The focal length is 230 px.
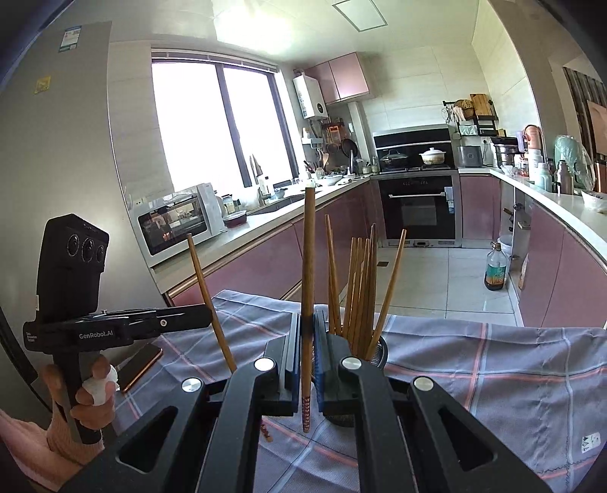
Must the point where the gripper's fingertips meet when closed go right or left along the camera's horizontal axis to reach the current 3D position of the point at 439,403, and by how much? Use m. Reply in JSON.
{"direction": "right", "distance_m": 0.041}

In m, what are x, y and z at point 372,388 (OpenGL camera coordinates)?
(0.022, -0.041, -0.066)

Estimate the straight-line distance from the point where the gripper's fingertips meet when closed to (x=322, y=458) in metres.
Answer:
0.191

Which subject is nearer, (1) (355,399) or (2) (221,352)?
(1) (355,399)

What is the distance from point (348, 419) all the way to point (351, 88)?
2785mm

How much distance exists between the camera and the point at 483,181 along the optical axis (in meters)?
1.527

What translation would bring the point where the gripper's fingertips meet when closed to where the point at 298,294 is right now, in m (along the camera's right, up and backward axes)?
(-0.034, -0.128, -1.081)

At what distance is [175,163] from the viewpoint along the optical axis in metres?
1.233

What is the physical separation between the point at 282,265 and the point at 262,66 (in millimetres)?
2049

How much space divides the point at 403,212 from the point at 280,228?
1546 mm

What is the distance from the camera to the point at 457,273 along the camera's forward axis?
5.268ft

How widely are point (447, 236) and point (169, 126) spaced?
2.518m

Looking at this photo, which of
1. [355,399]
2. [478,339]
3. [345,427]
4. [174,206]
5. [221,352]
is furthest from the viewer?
[174,206]

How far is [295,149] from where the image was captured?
7.296ft

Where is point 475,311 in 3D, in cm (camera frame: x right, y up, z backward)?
(109.4, -31.6, -117.8)

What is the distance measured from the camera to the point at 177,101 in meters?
1.149

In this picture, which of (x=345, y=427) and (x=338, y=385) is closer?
(x=338, y=385)

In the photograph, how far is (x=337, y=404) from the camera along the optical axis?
67 mm

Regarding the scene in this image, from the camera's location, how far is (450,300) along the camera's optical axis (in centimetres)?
137.2

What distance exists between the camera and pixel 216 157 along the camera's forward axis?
4.984 ft

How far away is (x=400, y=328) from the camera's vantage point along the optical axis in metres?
0.347

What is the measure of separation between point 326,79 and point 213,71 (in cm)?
134.8

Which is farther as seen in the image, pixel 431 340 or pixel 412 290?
pixel 412 290

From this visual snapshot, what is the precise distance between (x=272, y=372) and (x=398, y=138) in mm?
2707

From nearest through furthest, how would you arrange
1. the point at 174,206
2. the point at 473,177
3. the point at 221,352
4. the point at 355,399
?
the point at 355,399, the point at 221,352, the point at 174,206, the point at 473,177

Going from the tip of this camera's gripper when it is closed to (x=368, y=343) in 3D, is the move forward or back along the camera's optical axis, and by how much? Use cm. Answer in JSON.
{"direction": "forward", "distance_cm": 10.7}

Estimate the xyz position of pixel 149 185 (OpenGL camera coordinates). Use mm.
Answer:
(-853, 423, -1018)
